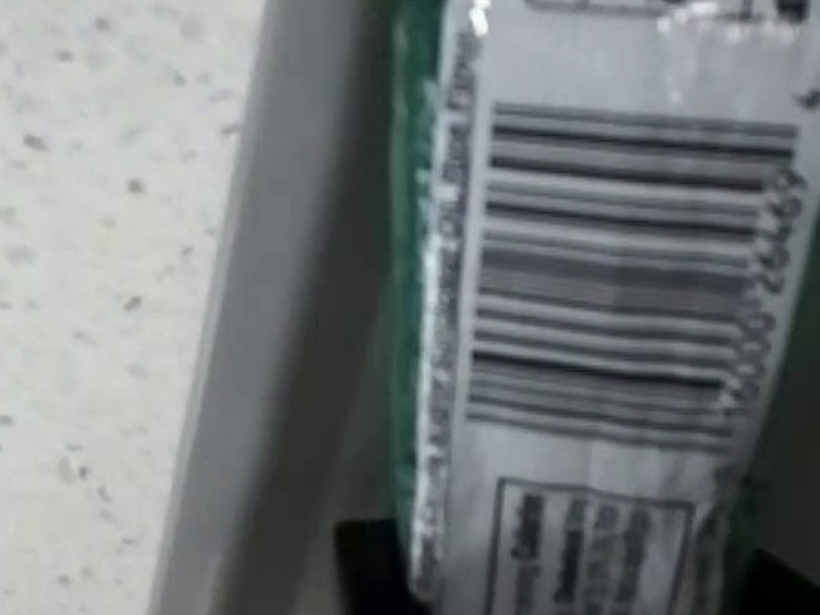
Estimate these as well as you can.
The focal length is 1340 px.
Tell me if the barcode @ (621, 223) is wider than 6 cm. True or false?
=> false
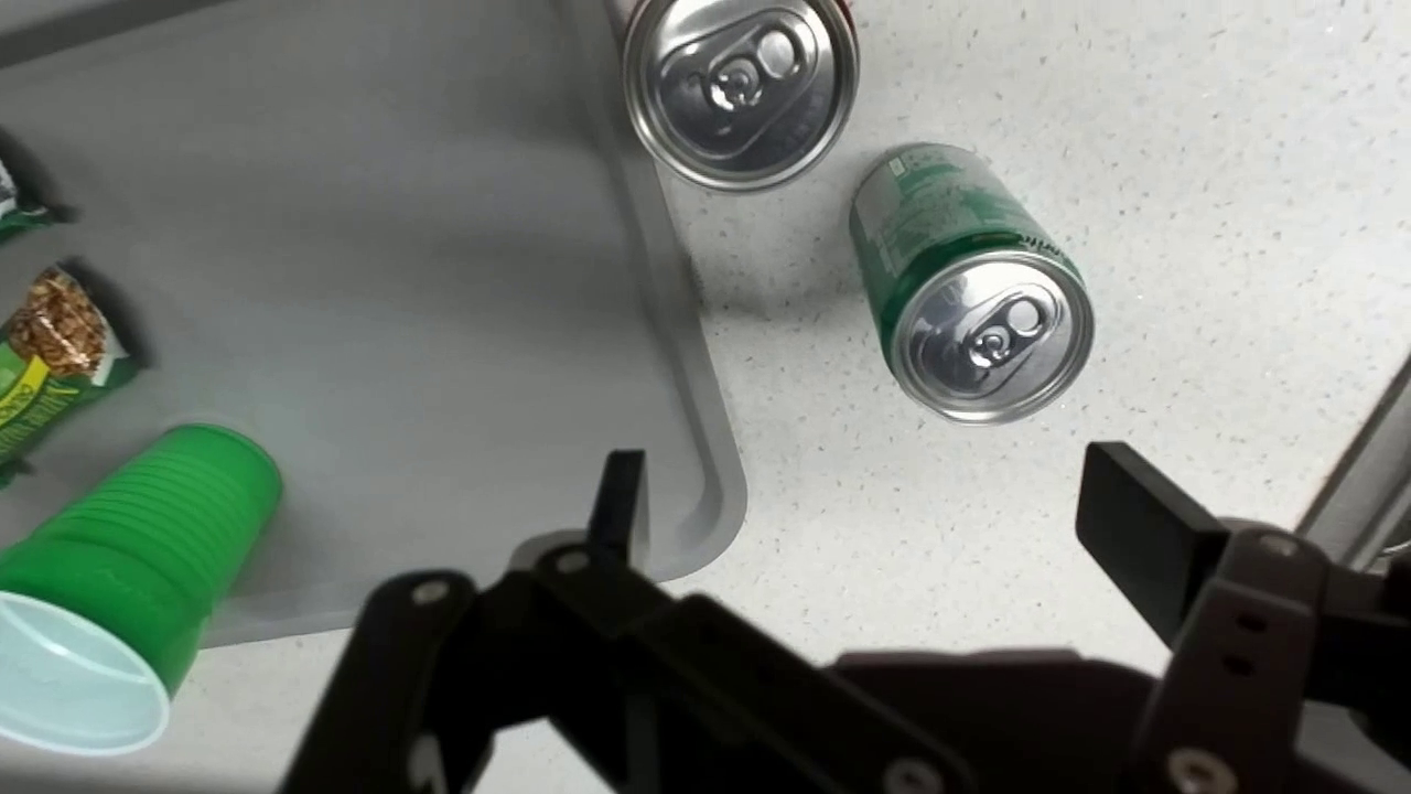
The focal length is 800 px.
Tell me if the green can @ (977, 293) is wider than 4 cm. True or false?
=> true
